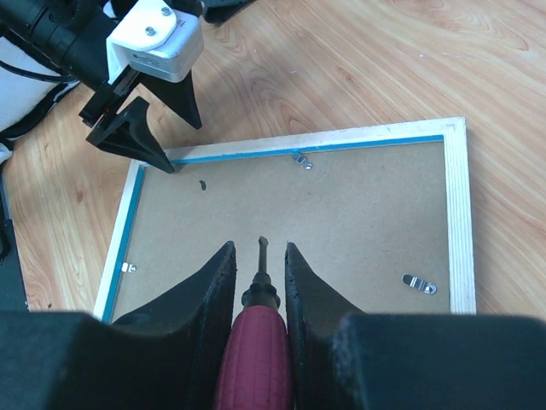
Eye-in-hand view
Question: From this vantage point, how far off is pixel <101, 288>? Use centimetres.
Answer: 37.4

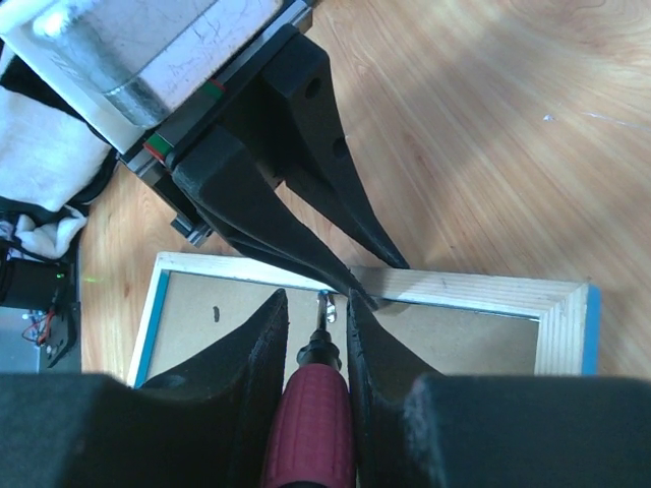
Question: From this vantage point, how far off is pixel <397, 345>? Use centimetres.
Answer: 9.5

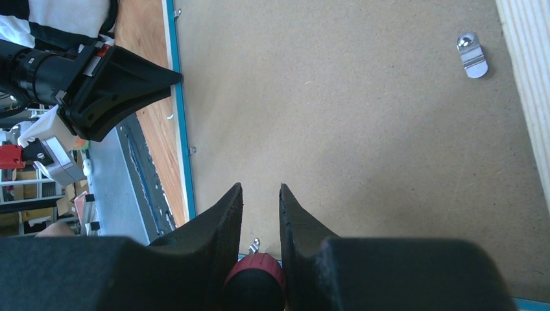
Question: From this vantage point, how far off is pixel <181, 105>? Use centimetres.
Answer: 35.6

